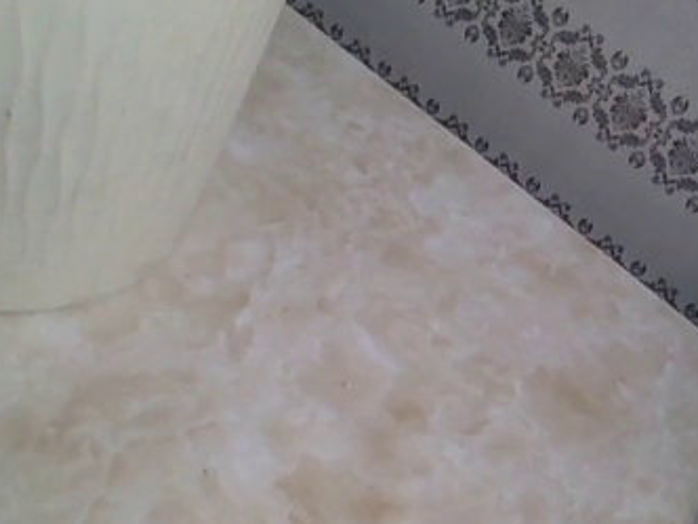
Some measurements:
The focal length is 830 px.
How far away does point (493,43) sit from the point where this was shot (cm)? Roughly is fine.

About 72 cm

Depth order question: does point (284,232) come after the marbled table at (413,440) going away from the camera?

Yes

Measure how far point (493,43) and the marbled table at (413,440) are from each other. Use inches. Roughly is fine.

About 16 in

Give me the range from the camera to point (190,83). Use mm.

About 349 mm

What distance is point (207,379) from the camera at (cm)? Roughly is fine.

About 43 cm

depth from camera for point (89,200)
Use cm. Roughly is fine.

About 37 cm

